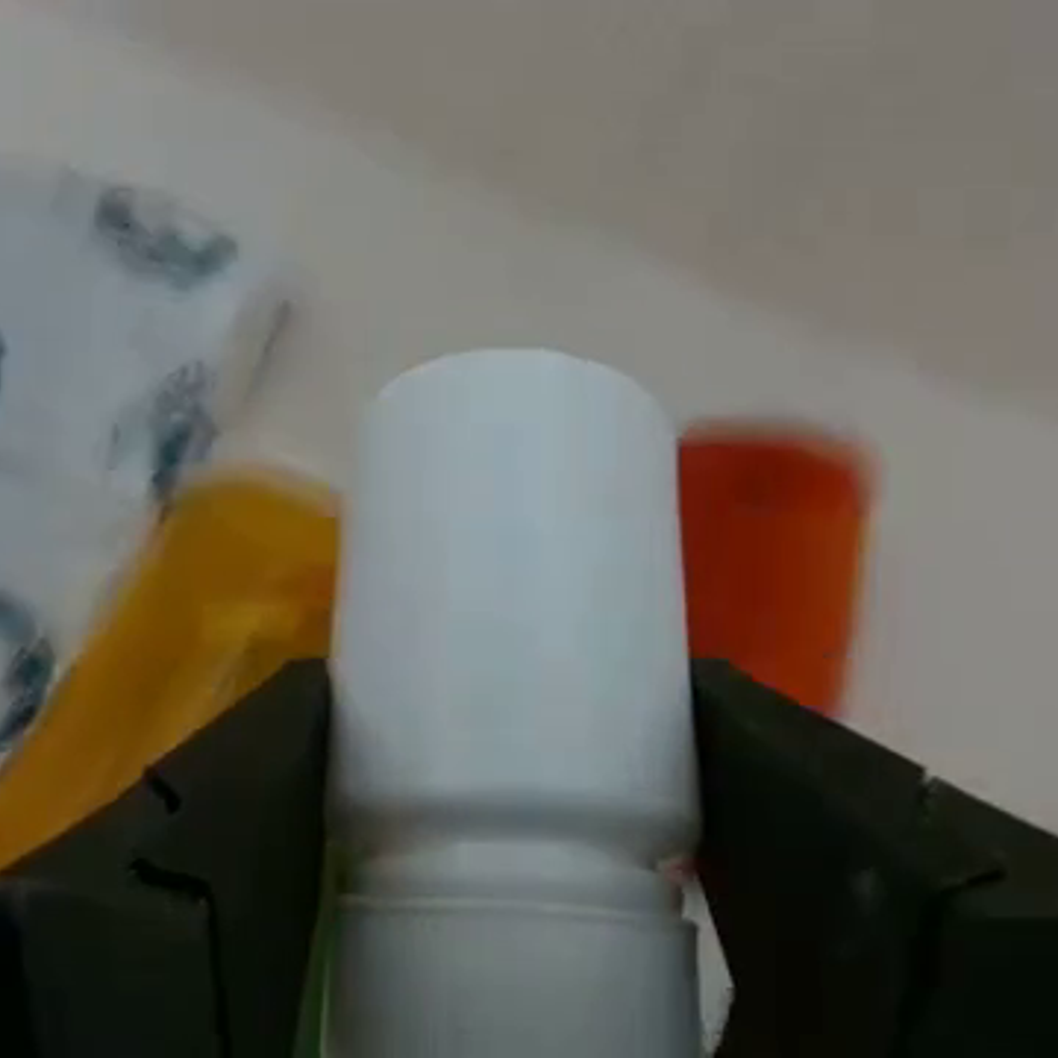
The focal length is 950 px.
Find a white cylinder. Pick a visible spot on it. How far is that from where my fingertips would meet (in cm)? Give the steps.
Where the fingertips would meet: pixel (497, 694), depth ≈ 10.9 cm
White cylinder: pixel (509, 615), depth ≈ 9.0 cm
Forward = object depth − fingertip depth = 9.0 − 10.9 = -1.9 cm
Right of the fingertips ≈ -0.1 cm
Down from the fingertips ≈ -1.1 cm
Total distance = √(forward² + right² + down²) = √((-1.9)² + (-0.1)² + (-1.1)²) = 2.2 cm
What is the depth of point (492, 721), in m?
0.09
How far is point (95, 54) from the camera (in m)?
0.21
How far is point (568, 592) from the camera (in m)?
0.09
